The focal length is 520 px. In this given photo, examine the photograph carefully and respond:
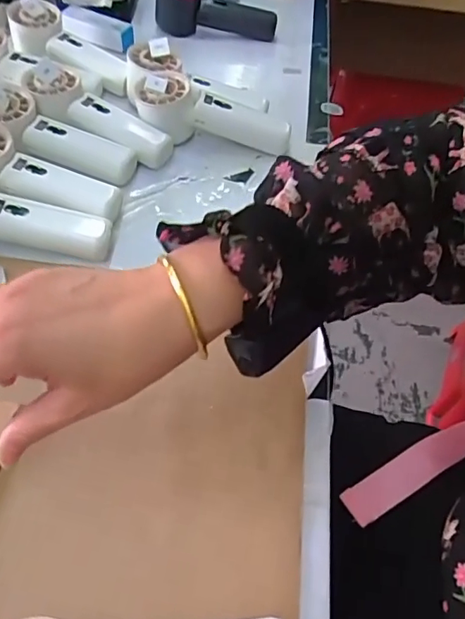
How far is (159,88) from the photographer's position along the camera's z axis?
527 millimetres

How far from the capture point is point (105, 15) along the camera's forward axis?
650 mm

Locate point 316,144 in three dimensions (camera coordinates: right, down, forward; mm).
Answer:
(93, -182, 576)

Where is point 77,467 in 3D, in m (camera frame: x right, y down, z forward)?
(-0.101, 0.104, 0.346)

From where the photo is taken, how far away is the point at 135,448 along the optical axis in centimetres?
36.1

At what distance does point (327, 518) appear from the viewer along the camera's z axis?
346 millimetres

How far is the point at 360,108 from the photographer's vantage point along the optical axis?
1322mm

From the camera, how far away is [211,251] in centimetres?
27.6

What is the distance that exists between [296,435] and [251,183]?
268 millimetres

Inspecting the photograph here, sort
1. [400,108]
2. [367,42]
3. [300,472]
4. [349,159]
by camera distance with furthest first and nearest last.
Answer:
1. [400,108]
2. [367,42]
3. [300,472]
4. [349,159]

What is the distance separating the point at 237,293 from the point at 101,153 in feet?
1.018

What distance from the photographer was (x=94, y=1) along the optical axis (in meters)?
0.684

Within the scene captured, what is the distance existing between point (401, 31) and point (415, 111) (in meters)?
0.318

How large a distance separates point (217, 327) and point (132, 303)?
0.046 m

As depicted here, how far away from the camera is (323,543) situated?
337 millimetres

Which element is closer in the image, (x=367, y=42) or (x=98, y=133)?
(x=98, y=133)

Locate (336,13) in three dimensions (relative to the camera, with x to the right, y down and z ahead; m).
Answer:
(0.181, -0.515, 0.909)

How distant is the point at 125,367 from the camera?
0.895 feet

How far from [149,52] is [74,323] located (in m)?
0.409

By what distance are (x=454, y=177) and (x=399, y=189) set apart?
33 mm

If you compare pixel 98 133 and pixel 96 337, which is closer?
pixel 96 337

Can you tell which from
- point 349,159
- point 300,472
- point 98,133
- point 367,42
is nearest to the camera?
point 349,159

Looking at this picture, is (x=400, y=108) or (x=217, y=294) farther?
(x=400, y=108)
